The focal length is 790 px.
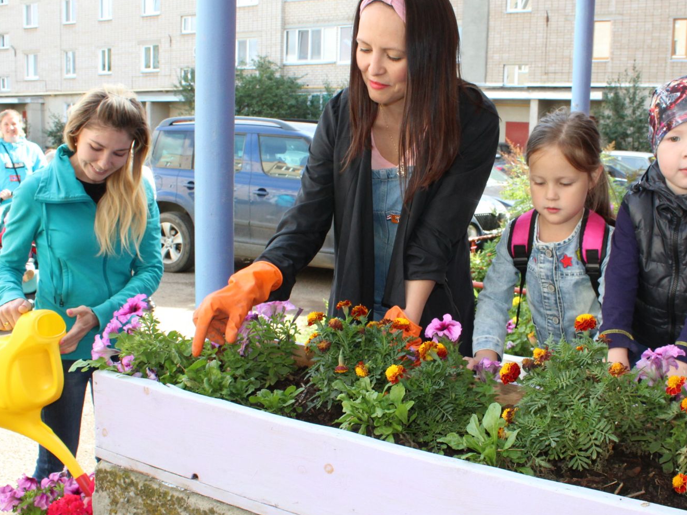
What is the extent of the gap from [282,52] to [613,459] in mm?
29880

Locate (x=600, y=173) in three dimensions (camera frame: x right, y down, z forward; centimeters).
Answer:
(78, -25, 235)

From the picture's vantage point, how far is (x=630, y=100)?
2197 centimetres

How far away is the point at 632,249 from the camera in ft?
6.69

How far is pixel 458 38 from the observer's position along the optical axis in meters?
1.97

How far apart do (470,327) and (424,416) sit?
673 millimetres

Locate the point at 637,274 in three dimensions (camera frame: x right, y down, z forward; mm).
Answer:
(776, 44, 2047)

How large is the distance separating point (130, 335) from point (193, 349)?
0.75ft

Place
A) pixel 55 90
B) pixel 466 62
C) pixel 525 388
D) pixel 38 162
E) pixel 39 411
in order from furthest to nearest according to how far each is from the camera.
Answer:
pixel 55 90 > pixel 466 62 > pixel 38 162 > pixel 39 411 > pixel 525 388

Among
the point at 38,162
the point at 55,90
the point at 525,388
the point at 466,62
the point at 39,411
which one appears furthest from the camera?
the point at 55,90

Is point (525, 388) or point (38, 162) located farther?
point (38, 162)

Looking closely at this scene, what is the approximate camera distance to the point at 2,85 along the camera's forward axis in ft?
131

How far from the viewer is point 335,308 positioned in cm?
207

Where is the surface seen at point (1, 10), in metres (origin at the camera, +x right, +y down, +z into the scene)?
(-16.36, -11.88, 39.56)

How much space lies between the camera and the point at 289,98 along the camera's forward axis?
28948 millimetres

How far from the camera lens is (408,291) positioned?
199cm

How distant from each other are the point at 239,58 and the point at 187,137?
897 inches

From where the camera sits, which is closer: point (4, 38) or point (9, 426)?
point (9, 426)

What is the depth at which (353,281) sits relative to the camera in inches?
80.6

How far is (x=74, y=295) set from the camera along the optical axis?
8.90 ft

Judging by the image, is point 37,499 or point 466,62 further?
point 466,62

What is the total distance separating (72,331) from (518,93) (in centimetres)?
2375

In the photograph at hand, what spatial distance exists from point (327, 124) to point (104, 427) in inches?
36.5
